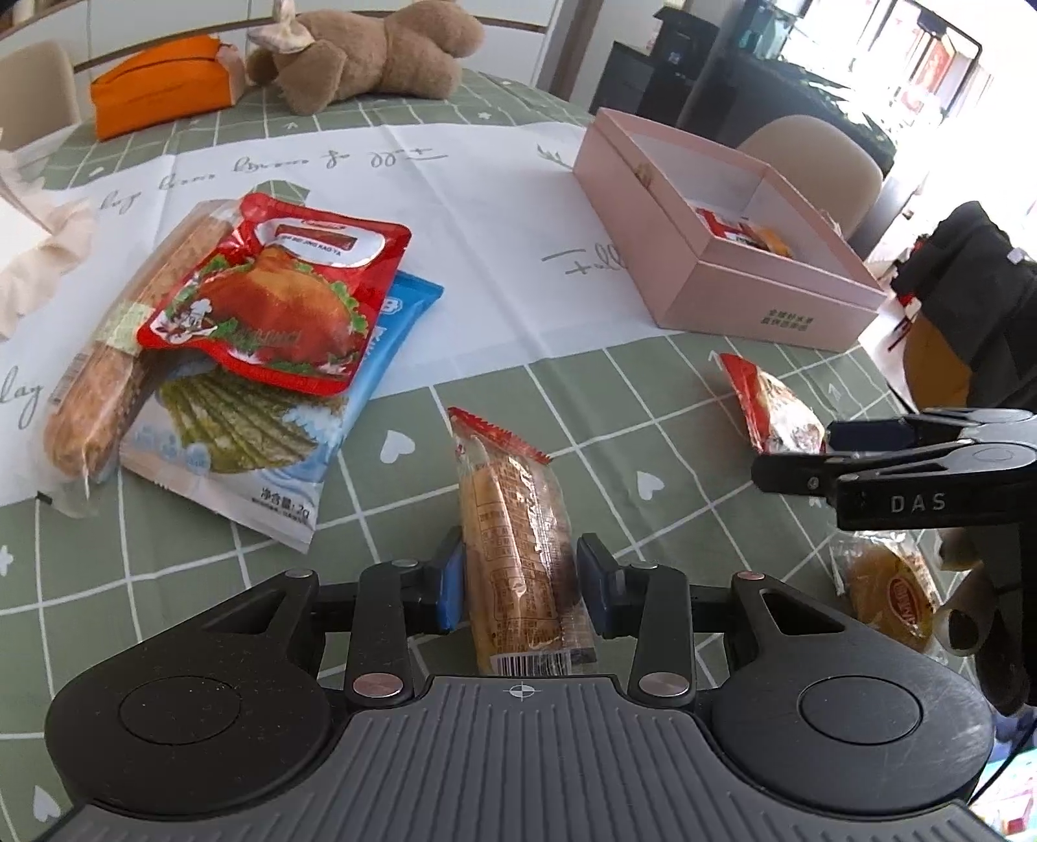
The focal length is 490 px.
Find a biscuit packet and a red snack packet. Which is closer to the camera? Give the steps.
Biscuit packet: at (531, 624), depth: about 11.8 cm
Red snack packet: at (286, 299), depth: about 17.8 cm
Depths: 11.8 < 17.8
Closer: biscuit packet
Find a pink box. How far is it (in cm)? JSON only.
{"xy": [646, 177], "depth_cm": 27.3}
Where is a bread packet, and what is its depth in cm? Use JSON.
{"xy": [113, 387], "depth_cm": 13.5}
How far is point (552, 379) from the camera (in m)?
0.228
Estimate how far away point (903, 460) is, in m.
0.139
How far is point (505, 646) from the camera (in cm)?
11.5
